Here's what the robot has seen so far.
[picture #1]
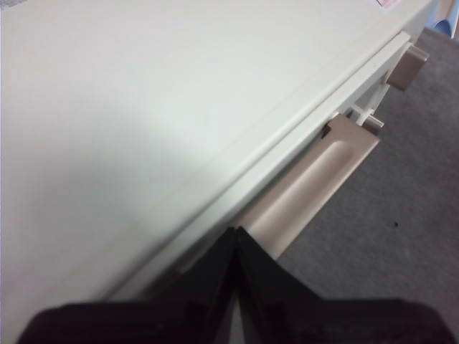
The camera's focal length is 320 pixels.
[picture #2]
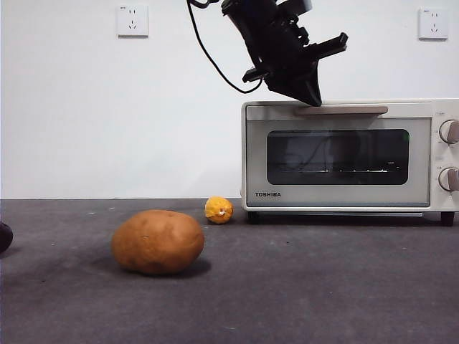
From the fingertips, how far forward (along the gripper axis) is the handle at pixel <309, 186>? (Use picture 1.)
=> Roughly 3.1 cm.
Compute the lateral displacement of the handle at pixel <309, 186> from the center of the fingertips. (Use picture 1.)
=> Right: 3.3 cm.
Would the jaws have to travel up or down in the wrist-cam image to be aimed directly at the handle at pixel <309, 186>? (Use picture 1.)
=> Up.
